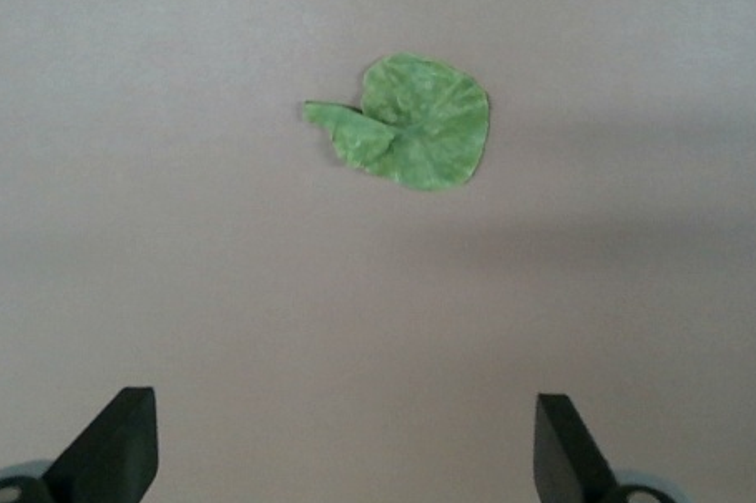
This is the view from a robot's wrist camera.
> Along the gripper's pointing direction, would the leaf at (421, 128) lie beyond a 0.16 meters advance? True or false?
true
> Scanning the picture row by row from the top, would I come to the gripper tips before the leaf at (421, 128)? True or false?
false
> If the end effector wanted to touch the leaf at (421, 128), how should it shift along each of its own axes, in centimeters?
3.7 centimeters to the right, then 7.3 centimeters up, then 36.0 centimeters forward
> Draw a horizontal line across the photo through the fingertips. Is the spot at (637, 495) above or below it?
below
